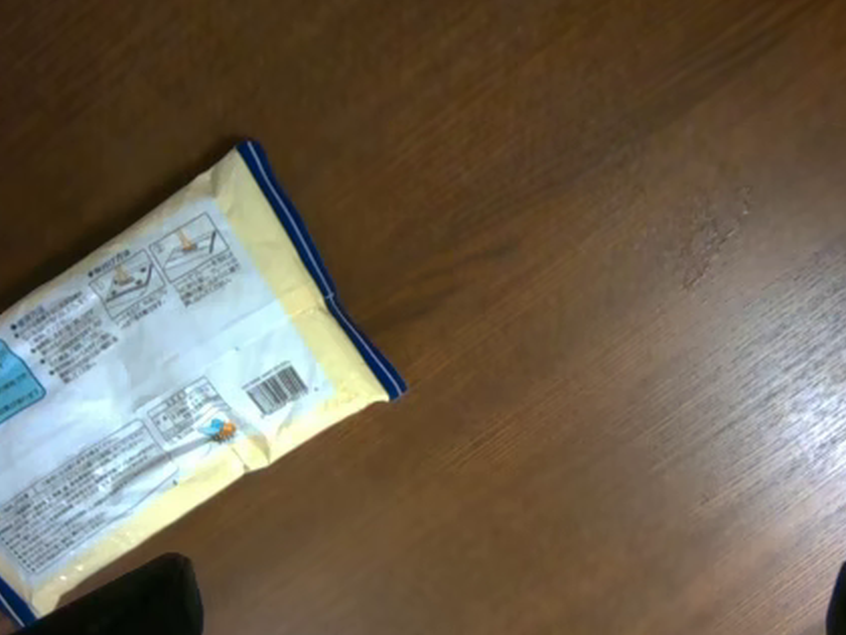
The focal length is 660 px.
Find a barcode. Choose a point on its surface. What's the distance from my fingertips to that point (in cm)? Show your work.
Where the fingertips would meet: pixel (510, 593), depth: about 9.5 cm
Barcode: pixel (278, 388), depth: about 31.0 cm
Ahead = object depth - fingertip depth = 31.0 - 9.5 = 21.5 cm
Right of the fingertips: about -11.0 cm
Down from the fingertips: about -1.8 cm
Total distance = sqrt(ahead^2 + right^2 + down^2) = sqrt(21.5^2 + (-11.0)^2 + (-1.8)^2) = 24.2 cm
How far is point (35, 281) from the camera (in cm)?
31.8
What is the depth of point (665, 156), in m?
0.331
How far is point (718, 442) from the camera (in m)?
0.365
